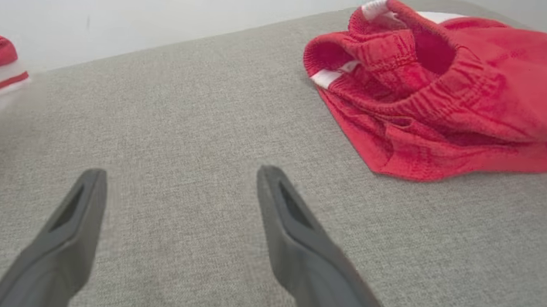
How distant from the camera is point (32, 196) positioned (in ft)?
0.648

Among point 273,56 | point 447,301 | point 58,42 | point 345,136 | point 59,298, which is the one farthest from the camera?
point 58,42

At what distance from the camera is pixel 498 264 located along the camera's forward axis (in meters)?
0.177

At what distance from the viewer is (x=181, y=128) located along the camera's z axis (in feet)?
0.800

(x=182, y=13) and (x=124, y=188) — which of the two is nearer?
(x=124, y=188)

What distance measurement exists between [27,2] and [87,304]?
0.471m

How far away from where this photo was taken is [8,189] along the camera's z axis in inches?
7.98

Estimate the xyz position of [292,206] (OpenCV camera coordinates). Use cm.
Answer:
(0.4, 1.3, 9.4)

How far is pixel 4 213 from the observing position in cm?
18.9

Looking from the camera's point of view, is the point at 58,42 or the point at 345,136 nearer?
the point at 345,136

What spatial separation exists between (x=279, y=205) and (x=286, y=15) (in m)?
0.517

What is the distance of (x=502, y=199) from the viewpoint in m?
0.202

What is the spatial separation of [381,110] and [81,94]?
0.230 meters

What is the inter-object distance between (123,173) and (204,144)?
0.052m

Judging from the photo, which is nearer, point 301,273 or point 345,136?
point 301,273

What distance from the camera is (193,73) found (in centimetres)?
31.0

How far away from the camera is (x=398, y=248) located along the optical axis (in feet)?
0.592

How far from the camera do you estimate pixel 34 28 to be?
1.542 ft

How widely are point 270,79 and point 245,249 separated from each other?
15.2 centimetres

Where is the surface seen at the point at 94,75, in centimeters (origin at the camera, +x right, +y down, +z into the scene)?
(-16.7, -7.3, 32.9)

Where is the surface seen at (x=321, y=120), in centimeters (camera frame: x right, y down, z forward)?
(2.9, -2.1, 24.7)

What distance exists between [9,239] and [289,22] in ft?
1.109

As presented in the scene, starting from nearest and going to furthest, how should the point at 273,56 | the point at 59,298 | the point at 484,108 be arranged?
the point at 59,298, the point at 484,108, the point at 273,56
